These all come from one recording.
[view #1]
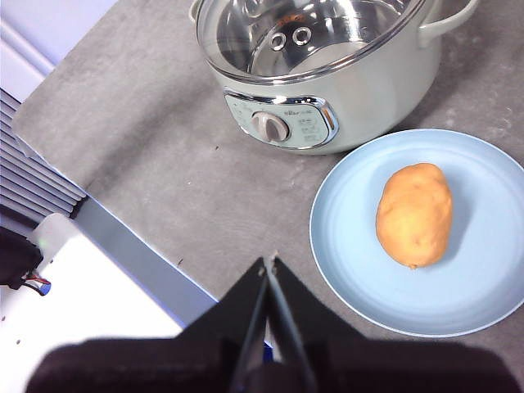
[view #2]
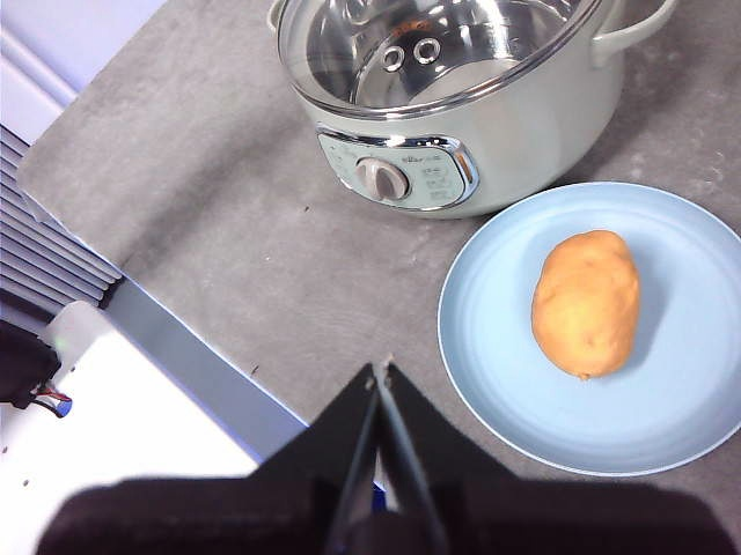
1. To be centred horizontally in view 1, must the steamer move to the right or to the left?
left
